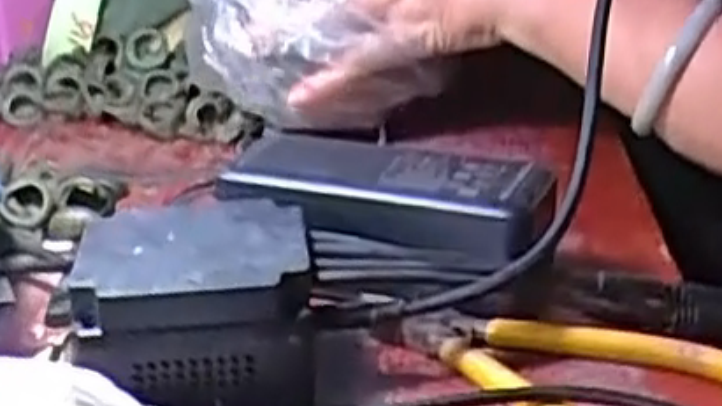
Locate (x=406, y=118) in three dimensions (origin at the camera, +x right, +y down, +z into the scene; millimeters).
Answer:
(25, -47, 642)

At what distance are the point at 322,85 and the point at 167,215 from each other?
0.638 feet

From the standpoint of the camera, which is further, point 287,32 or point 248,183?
point 287,32

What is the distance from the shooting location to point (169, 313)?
0.368 meters

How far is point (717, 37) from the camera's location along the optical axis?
505mm

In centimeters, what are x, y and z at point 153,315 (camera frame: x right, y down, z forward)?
(-6.6, 3.6, 36.8)

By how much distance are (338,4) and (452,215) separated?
0.190 meters

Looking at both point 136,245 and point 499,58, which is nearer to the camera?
point 136,245

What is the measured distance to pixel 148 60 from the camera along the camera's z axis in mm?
718

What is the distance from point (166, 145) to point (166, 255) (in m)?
0.266

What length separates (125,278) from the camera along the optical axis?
0.369 meters

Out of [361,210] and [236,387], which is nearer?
[236,387]

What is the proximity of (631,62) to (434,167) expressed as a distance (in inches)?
4.59

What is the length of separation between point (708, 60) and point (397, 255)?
18.1 cm

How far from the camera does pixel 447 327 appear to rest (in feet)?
1.377

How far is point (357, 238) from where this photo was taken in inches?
16.47

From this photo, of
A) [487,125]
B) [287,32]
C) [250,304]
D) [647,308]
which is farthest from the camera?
[487,125]

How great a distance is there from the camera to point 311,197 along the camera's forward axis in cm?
44.8

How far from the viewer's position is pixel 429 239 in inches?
16.61

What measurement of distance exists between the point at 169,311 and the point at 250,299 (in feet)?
0.085

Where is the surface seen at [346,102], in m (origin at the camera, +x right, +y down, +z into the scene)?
(-0.007, -0.053, 0.611)

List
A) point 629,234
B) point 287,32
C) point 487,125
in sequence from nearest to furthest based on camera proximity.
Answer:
point 629,234
point 287,32
point 487,125

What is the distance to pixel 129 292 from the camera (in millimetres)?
362
